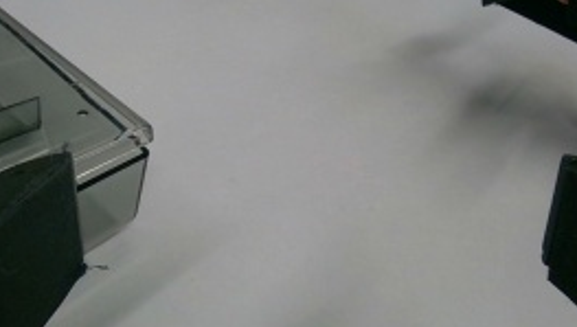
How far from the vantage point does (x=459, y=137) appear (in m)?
0.312

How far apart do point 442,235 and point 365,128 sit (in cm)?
7.9

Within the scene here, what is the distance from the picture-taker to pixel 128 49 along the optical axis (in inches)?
10.66

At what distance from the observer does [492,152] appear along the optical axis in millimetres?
311

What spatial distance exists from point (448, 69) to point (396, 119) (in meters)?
0.107

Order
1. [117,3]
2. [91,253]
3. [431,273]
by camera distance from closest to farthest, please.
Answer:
[91,253] < [431,273] < [117,3]

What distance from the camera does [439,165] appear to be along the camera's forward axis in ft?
0.929

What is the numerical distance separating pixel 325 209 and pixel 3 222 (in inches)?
6.94

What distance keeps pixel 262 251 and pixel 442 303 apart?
8.1 centimetres

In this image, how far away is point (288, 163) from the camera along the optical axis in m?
0.244

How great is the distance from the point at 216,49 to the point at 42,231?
242 mm

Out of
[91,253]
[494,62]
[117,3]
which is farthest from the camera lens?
[494,62]

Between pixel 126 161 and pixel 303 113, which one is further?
pixel 303 113

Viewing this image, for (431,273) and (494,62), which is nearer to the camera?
(431,273)

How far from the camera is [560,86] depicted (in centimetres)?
42.3

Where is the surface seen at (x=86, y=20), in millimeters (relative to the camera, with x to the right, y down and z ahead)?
(-122, -86, 278)

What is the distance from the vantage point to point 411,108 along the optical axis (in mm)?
319

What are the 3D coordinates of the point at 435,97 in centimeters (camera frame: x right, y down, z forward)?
(10.4, -4.7, 34.1)

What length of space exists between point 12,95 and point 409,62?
27.7cm

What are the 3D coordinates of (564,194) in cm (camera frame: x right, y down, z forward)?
(4.6, 0.5, 8.1)

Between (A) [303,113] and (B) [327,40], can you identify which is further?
(B) [327,40]

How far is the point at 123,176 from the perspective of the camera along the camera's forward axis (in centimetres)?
15.0

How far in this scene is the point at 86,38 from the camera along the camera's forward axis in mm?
267
